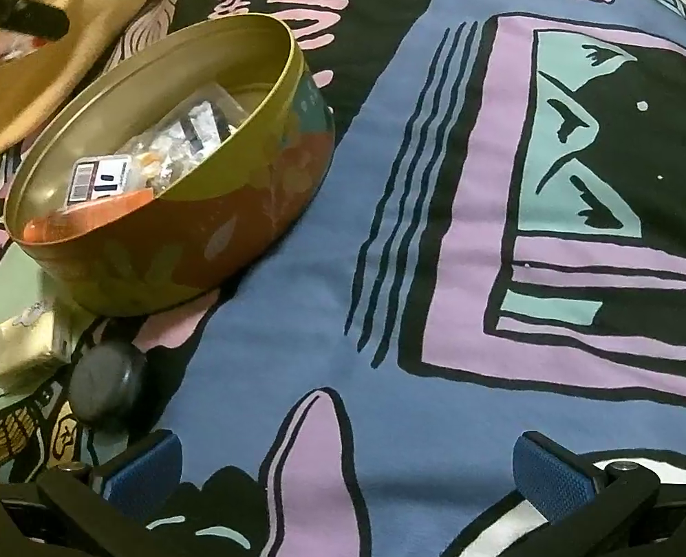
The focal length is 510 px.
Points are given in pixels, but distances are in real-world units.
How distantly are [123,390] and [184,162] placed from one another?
20.0 centimetres

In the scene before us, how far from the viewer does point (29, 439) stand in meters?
0.300

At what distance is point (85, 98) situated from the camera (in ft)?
1.419

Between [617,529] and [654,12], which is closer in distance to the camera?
[617,529]

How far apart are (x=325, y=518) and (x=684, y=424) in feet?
0.528

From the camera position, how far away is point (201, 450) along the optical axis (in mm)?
249

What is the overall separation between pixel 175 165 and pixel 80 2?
0.423 meters

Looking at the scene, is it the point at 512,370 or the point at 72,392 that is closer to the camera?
the point at 512,370

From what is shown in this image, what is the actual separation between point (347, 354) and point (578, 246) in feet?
0.440

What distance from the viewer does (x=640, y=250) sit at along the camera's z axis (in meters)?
0.237

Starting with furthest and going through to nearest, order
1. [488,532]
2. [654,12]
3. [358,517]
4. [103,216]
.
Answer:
[654,12]
[103,216]
[358,517]
[488,532]

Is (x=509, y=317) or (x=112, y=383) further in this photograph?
(x=112, y=383)

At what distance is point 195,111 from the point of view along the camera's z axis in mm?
446

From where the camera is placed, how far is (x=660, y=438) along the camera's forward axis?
17.3 cm

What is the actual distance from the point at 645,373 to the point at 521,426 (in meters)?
0.064

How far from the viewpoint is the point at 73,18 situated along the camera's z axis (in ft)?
1.896

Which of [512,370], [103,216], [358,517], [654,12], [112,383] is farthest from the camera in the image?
[654,12]

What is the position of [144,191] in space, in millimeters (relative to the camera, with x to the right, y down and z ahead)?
(-136, -61, 332)

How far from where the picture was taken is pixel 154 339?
314mm

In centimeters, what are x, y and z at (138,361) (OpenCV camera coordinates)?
(-12.4, 4.9, 29.0)

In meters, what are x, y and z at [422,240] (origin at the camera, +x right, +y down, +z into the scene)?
(0.044, -0.022, 0.284)

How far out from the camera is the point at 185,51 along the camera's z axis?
0.440 m

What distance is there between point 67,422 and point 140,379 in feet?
0.249
